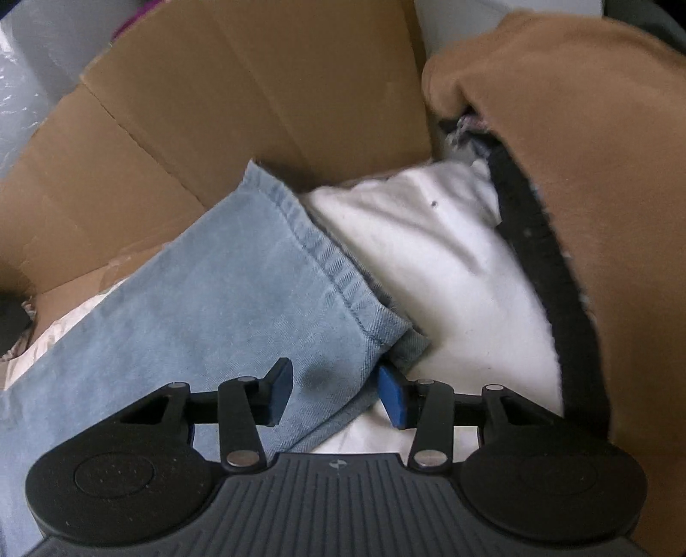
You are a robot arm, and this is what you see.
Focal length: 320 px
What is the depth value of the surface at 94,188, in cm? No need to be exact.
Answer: The surface at 94,188 sits about 26cm away.
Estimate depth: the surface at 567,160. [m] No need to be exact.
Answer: 0.06m.
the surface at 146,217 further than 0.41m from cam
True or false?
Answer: False
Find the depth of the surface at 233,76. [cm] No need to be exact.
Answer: The depth is 18cm.
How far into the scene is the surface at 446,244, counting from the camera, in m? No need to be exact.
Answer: Estimated at 0.18m.
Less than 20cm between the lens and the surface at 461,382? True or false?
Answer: True
